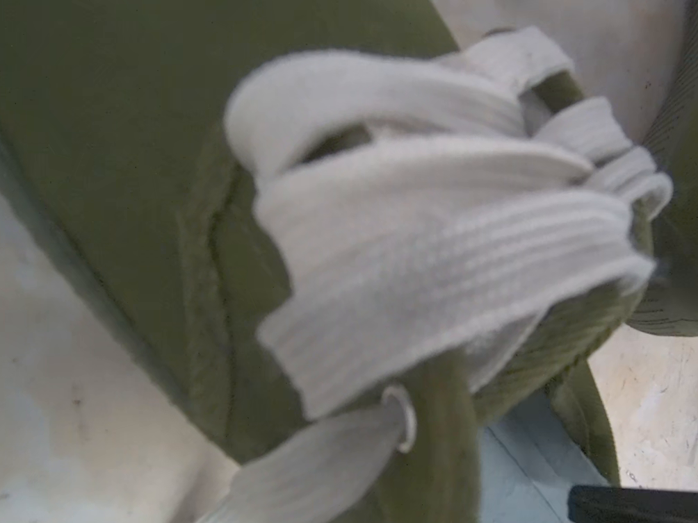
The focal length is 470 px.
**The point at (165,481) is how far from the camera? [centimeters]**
Approximately 13.5 cm.

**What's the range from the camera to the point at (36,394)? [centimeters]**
I'd say 12.8 cm.

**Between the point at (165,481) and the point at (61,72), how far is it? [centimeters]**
9.7 cm or so.

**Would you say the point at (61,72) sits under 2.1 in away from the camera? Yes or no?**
No

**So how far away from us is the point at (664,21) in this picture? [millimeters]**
Approximately 205 mm.

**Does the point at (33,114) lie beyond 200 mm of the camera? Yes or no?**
No

